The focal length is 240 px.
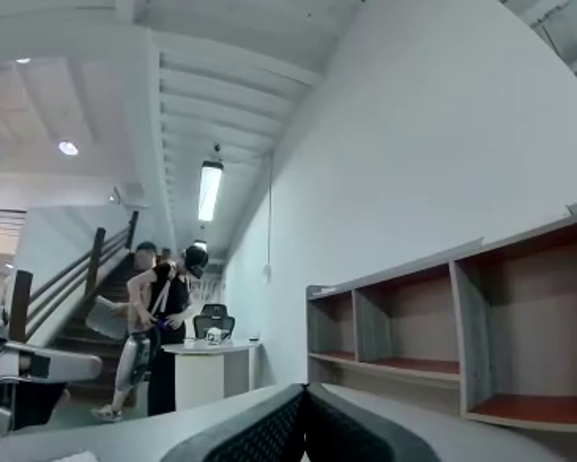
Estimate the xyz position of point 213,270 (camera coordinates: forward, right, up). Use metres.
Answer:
(4.840, -1.575, -0.798)

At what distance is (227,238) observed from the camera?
4518 mm

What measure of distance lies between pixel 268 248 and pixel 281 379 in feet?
3.445

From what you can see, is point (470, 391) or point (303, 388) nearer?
point (303, 388)

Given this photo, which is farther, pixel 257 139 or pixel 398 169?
pixel 257 139

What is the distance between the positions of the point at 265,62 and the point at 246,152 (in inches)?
45.61

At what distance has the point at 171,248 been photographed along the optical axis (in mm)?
4505

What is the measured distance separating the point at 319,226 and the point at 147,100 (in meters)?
1.664

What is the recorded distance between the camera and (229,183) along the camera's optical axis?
302.8 centimetres

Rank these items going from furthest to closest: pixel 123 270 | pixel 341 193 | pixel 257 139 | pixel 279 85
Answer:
pixel 123 270
pixel 257 139
pixel 279 85
pixel 341 193

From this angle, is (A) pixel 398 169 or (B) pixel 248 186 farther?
(B) pixel 248 186

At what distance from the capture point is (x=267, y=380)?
5.110 feet

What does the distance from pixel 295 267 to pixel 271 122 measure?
4.755 ft

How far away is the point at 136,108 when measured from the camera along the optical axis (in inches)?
66.67

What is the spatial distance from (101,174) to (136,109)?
95.79 inches

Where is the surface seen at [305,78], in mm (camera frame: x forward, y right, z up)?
(1534, 99, 1056)

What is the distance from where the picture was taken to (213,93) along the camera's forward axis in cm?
187.1

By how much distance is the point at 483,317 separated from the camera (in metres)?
0.348

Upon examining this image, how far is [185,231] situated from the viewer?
4248mm

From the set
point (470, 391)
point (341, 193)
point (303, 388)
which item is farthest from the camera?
point (341, 193)

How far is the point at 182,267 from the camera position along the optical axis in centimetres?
157.7

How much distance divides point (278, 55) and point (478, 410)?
74.45 inches

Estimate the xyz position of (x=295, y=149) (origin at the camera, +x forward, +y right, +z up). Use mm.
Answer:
(1802, 49, 626)
